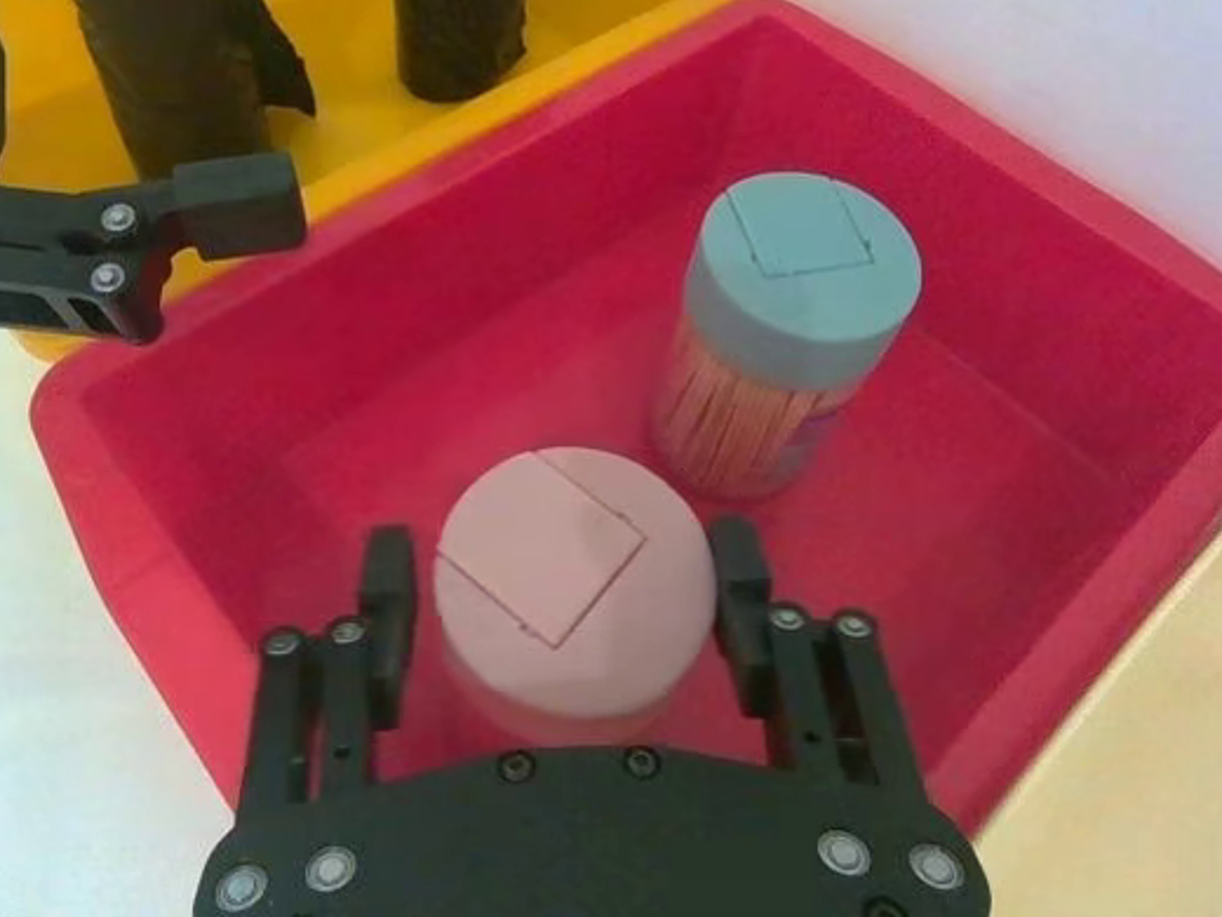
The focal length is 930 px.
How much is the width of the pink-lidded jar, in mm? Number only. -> 43
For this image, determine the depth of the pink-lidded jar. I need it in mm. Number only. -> 142
